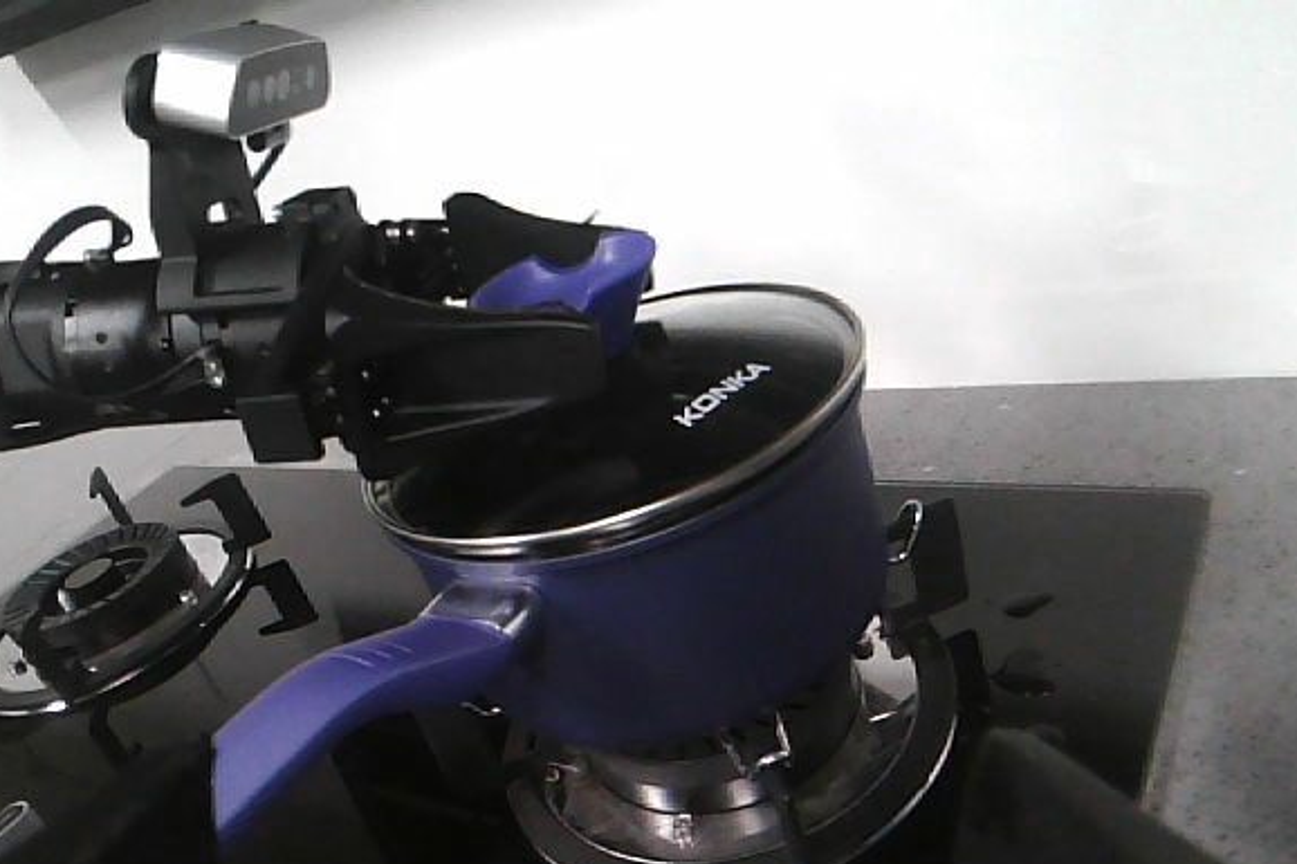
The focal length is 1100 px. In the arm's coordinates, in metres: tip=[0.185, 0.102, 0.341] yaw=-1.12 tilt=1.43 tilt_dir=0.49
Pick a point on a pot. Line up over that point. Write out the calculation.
Pot: at (651, 562)
Going straight down, the gripper lands: below the picture
Offset right in the picture ≈ -0.007 m
Offset up in the picture ≈ 0.177 m
Picture right, in the arm's axes = (cos(yaw), sin(yaw)) = (cos(-1.12), sin(-1.12)) = (0.436, -0.900)
Picture up, in the arm's axes = (-sin(yaw), cos(yaw)) = (0.900, 0.436)
Move = offset right * picture right + offset up * picture up = -0.007 * (0.436, -0.900) + 0.177 * (0.900, 0.436) = (0.156, 0.083) m
New position = tip + move = (0.185, 0.102) + (0.156, 0.083) = (0.341, 0.185) m
Distance to move = sqrt(0.156^2 + 0.083^2) = 0.177 m
Lined up before the move (within 0.02 m)? 0.177 >= 0.02, so no
